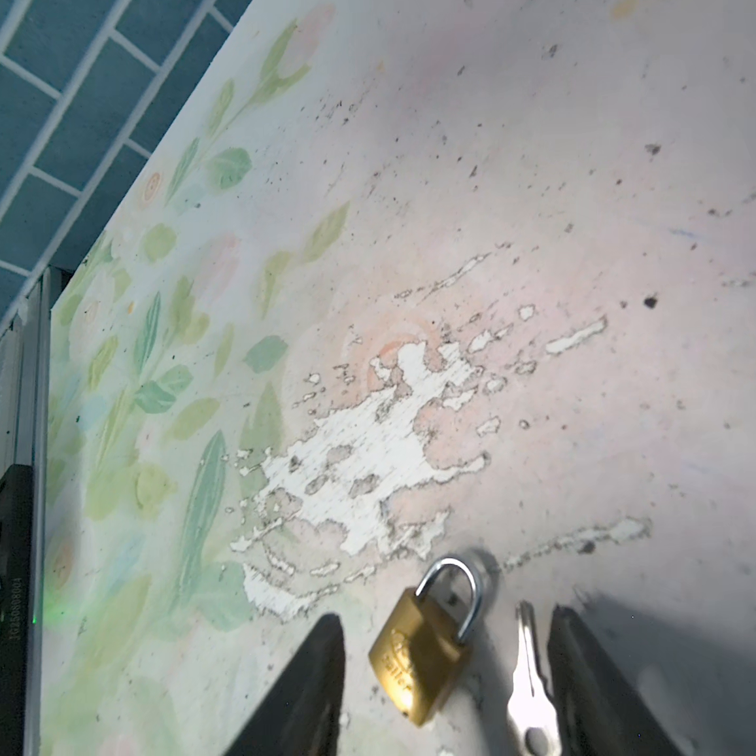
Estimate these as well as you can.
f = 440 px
Operator: If the thin silver key located at <532, 713> and the brass padlock traded places, would the thin silver key located at <532, 713> then be on the left or right of the brass padlock in the photo?
Robot: left
Operator: If this photo were mirrored by mistake, on which side of the thin silver key located at <532, 713> would the brass padlock appear, left or right?
Robot: right
